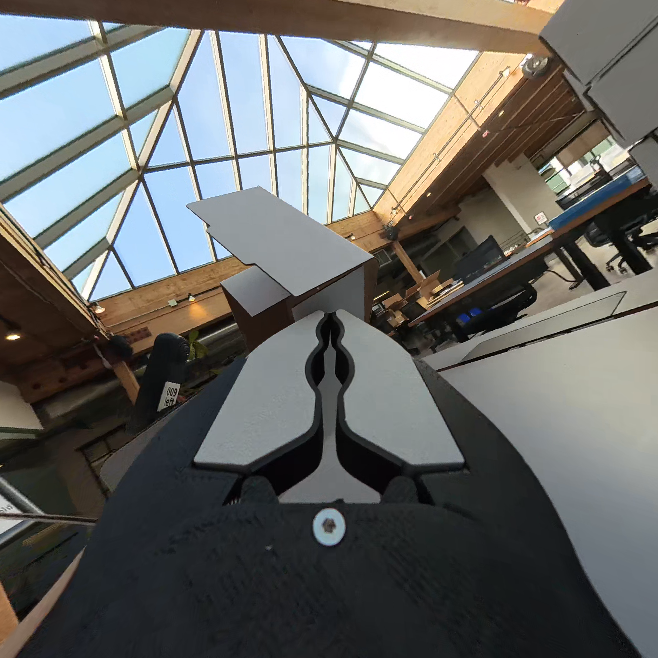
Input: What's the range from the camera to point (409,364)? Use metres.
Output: 0.09
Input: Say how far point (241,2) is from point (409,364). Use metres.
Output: 2.51
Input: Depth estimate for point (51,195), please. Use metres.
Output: 3.56
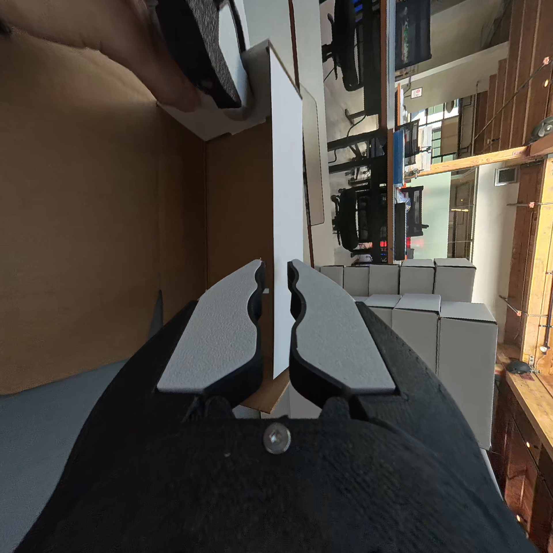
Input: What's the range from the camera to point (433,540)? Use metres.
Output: 0.04
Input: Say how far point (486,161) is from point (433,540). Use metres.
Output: 6.71
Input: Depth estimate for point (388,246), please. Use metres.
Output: 1.55
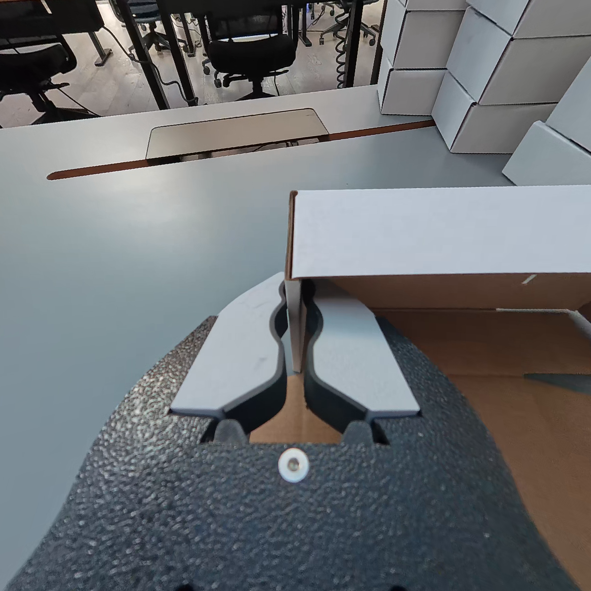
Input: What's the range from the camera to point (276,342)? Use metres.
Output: 0.08
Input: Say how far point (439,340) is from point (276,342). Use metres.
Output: 0.15
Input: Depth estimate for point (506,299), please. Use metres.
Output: 0.18
